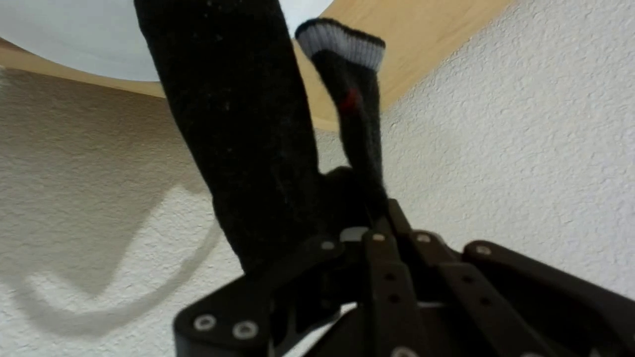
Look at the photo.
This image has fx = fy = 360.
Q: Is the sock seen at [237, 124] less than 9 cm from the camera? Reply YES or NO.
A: NO
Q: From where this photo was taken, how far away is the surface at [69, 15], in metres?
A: The depth of the surface at [69, 15] is 0.211 m.
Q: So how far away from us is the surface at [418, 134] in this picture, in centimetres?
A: The distance from the camera to the surface at [418, 134] is 53.5 cm.
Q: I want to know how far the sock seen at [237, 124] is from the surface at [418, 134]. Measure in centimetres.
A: A string stretched from the sock seen at [237, 124] to the surface at [418, 134] would measure 42.5 cm.
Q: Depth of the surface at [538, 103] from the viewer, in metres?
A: From where the picture was taken, the surface at [538, 103] is about 0.445 m away.
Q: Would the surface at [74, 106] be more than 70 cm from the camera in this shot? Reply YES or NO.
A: NO
